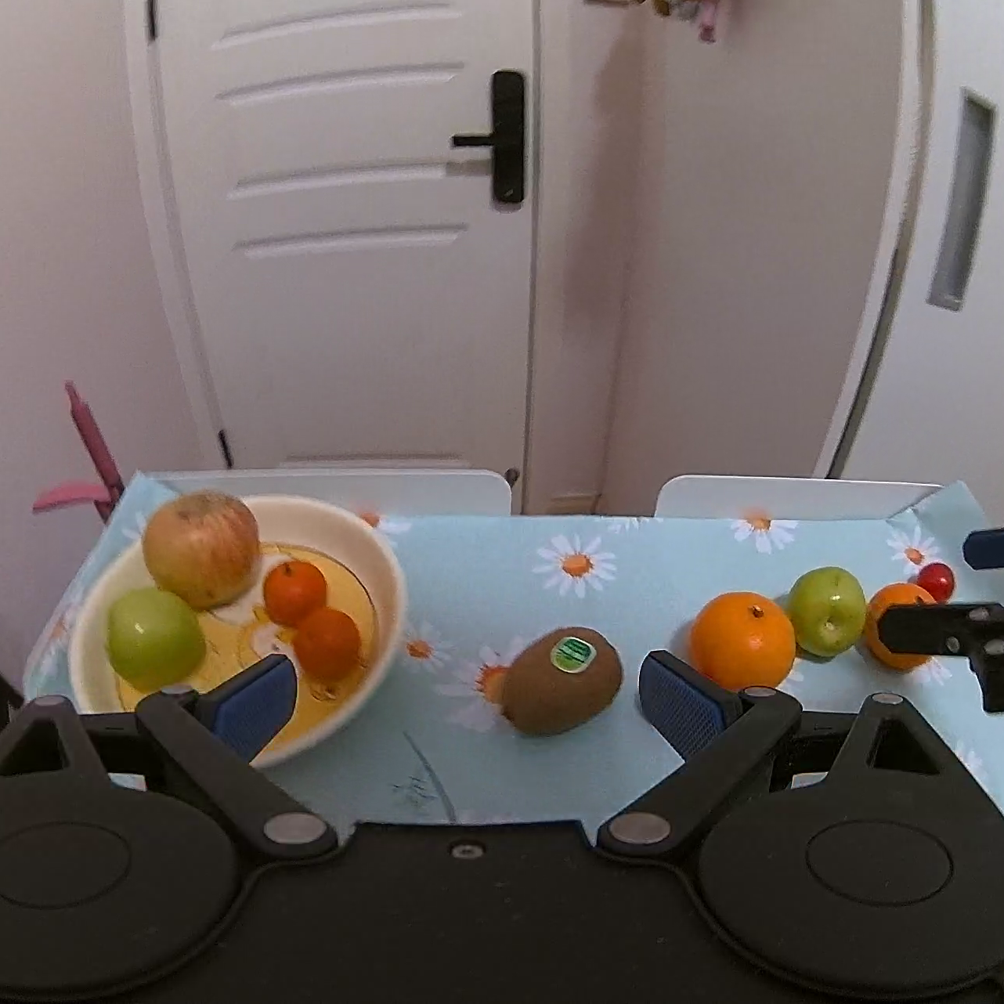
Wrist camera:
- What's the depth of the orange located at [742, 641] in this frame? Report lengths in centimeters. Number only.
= 27.1
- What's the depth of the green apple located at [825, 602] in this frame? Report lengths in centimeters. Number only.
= 29.1
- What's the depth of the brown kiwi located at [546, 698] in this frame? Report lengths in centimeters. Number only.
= 26.7
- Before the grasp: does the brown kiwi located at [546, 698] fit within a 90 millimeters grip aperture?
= Yes.
